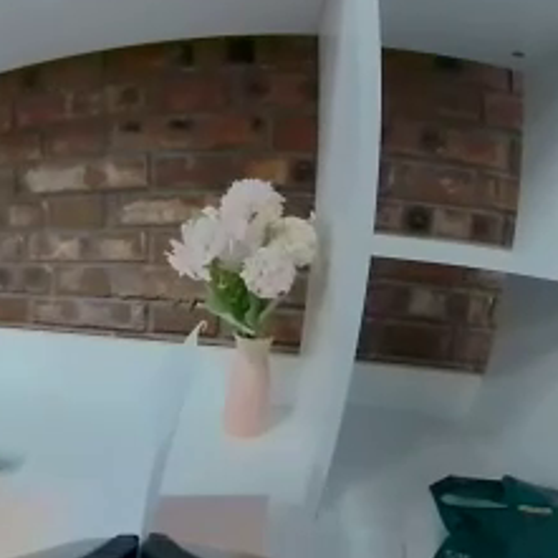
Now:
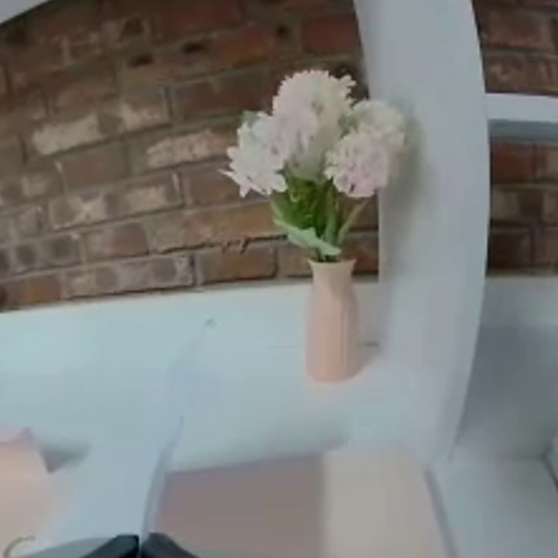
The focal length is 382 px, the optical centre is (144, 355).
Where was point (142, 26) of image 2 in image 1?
[138, 96]
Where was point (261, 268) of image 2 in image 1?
[205, 327]
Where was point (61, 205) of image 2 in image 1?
[41, 239]
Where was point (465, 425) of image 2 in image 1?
[331, 495]
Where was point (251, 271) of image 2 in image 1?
[196, 327]
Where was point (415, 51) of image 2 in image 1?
[340, 180]
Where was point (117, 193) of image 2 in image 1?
[91, 238]
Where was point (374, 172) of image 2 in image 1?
[277, 282]
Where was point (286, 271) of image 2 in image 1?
[226, 332]
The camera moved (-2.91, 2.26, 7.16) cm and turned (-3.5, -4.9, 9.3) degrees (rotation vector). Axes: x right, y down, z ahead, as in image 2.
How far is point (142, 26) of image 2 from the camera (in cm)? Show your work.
Same point in image 1: (138, 96)
Lens distortion: too large to triangulate
Depth ≈ 43.1 cm
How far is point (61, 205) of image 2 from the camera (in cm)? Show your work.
Same point in image 1: (41, 239)
Lens distortion: too large to triangulate
Depth ≈ 58.9 cm
